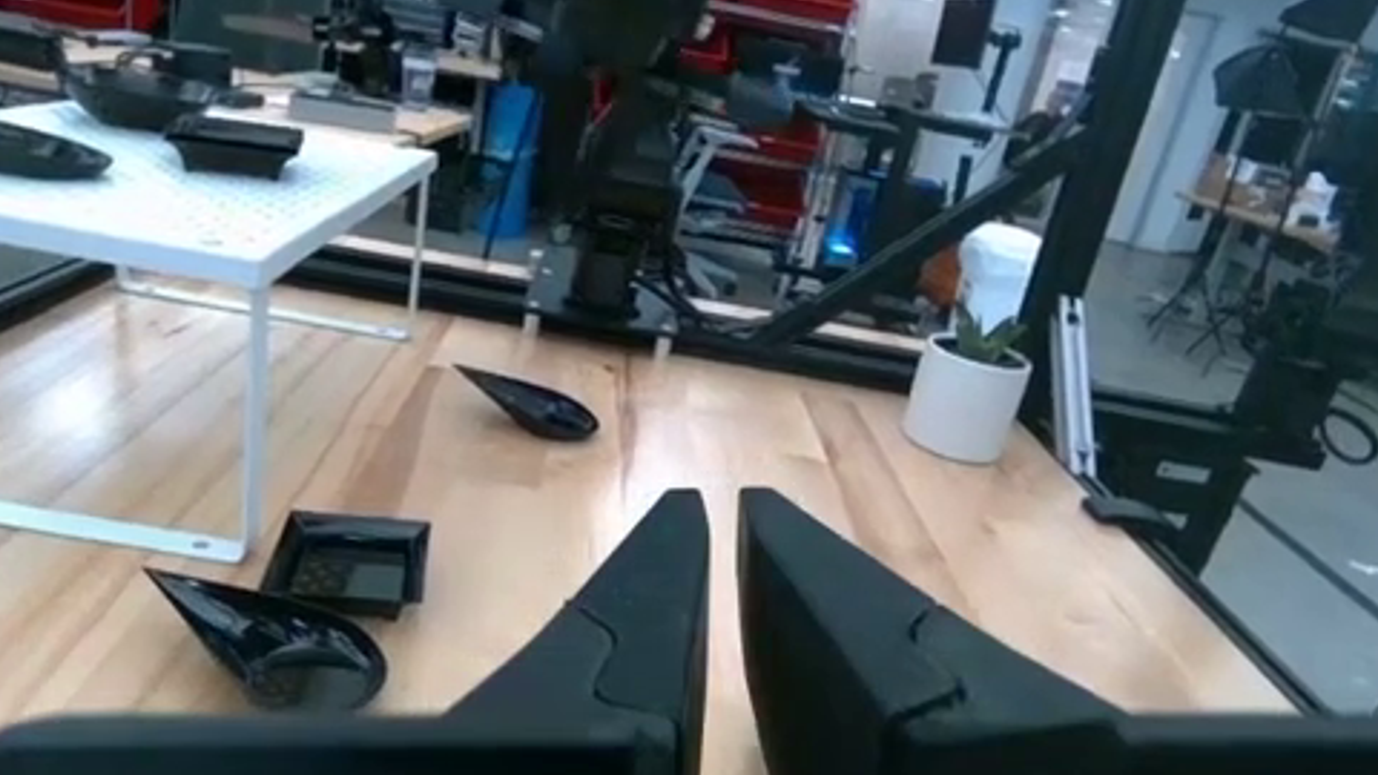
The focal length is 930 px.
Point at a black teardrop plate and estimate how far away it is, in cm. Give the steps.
Location: (535, 406)
Edge pixels: (472, 384), (594, 433)
Size in pixels = sqrt((594 - 472)^2 + (433 - 384)^2) = 131 px
Real size ≈ 8.5 cm
Distance from the camera = focal length * real size / size in pixels = 930 * 8.5 / 131 = 60.3 cm
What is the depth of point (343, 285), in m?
0.756
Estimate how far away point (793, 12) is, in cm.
345.0
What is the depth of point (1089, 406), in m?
0.723
